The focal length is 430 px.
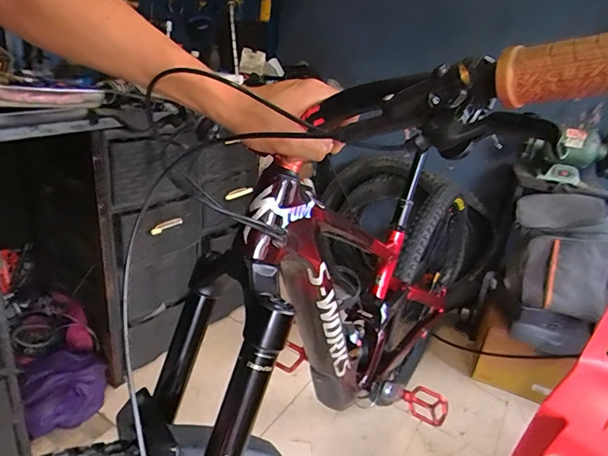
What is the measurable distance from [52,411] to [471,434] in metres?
1.26

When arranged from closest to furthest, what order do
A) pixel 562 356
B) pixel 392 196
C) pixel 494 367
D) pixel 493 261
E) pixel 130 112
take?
pixel 130 112
pixel 562 356
pixel 494 367
pixel 493 261
pixel 392 196

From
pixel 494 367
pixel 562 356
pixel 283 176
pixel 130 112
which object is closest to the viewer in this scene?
pixel 283 176

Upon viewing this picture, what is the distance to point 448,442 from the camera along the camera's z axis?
1371 millimetres

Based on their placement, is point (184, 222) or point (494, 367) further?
point (494, 367)

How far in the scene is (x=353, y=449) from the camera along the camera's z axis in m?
1.29

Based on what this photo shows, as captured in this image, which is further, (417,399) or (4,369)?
(417,399)

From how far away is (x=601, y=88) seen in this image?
0.22 m

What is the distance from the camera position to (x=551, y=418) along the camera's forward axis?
37.05 inches

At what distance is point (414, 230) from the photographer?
113.3cm

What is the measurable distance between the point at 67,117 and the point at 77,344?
0.81 metres

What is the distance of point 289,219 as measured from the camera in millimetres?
481

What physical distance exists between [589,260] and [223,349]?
1246mm

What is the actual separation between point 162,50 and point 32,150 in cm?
108.4

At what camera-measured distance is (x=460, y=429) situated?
1.40 metres

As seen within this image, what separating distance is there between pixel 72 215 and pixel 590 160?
1768mm

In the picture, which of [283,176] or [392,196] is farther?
[392,196]

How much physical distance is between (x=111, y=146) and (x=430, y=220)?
0.86m

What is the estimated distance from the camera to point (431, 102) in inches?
10.67

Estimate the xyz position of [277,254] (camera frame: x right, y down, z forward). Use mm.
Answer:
(-30, 29, 480)

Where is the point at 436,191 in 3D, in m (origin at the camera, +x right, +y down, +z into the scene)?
(0.387, -0.107, 1.248)

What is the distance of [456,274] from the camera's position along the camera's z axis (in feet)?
5.79

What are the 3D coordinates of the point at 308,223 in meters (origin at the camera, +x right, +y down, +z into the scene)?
(0.006, -0.006, 0.525)
